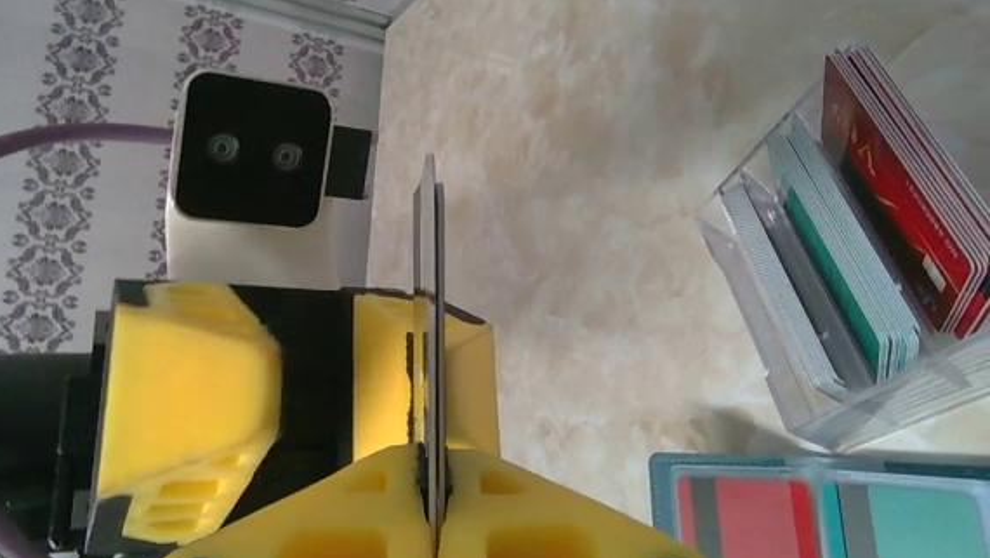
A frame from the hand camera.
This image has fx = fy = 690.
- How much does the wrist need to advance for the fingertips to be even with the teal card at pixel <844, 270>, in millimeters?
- 123 millimeters.
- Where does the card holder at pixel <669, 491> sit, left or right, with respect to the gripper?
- Right.
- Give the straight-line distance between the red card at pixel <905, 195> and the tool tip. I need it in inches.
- 7.4 inches.
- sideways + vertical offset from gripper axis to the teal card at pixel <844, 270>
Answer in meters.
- Right 0.133 meters; down 0.036 meters.
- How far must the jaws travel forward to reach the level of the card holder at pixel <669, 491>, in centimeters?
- 15.9 centimeters.
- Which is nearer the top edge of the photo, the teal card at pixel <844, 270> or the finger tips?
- The teal card at pixel <844, 270>.
